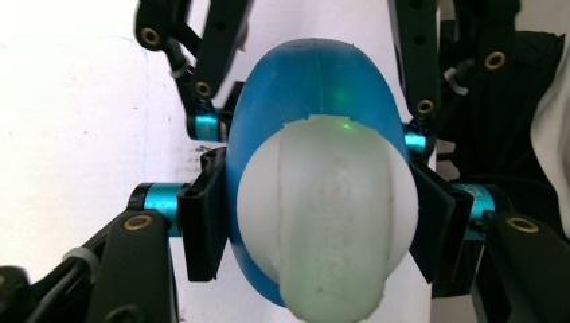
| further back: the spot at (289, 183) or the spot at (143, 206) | The spot at (143, 206) |
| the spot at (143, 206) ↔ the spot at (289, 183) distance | 0.046 m |
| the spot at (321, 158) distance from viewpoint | 0.057 m |
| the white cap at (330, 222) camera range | 0.054 m |
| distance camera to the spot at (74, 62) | 0.310 m |
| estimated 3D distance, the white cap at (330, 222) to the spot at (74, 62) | 0.366 m |
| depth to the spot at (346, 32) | 0.298 m |
